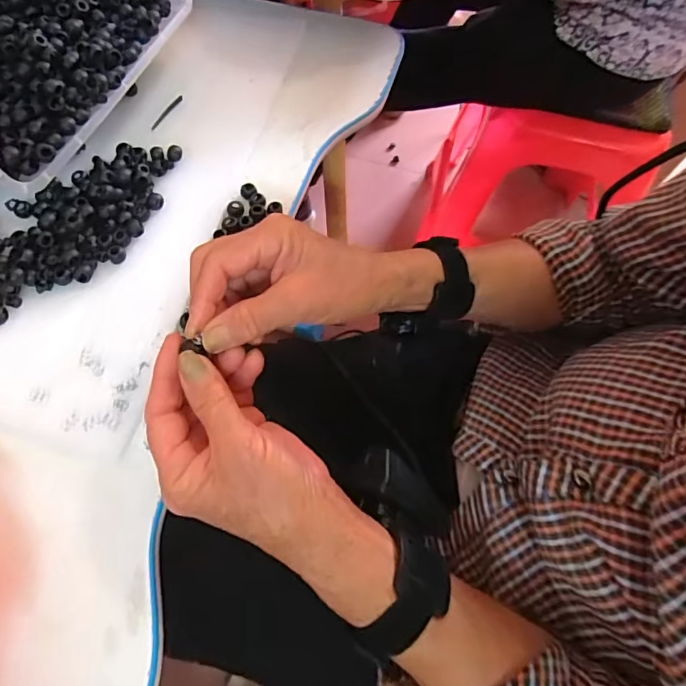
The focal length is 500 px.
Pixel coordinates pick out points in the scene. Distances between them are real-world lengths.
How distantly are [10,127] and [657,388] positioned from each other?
1.641 ft

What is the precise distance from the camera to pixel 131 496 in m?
0.343

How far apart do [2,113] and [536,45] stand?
71.0 cm

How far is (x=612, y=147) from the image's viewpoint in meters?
0.777

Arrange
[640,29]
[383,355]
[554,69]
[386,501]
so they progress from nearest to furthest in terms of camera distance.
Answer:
[386,501], [383,355], [640,29], [554,69]

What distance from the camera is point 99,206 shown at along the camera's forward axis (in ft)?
1.270

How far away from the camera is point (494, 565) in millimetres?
380

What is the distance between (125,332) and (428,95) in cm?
63.0

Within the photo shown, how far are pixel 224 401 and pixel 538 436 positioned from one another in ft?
0.748

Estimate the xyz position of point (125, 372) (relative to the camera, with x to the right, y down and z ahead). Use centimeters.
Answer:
(-16.8, 2.0, 36.6)

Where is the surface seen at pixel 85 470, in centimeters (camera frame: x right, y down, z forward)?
(-17.9, 8.4, 33.9)

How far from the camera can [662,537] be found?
0.247 metres

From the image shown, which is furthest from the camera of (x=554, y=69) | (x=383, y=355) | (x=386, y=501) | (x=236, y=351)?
(x=554, y=69)

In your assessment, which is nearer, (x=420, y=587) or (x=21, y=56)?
(x=420, y=587)

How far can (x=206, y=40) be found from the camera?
0.508 meters

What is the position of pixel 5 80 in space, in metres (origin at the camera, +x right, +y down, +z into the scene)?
(-0.283, -0.219, 0.352)

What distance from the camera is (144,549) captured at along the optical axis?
1.109ft

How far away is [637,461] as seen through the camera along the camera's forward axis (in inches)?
12.22

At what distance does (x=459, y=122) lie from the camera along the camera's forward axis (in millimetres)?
1190

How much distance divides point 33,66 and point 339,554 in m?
0.420

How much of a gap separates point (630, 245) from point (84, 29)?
487 millimetres

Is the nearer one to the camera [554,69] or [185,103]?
[185,103]

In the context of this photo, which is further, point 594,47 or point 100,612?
point 594,47
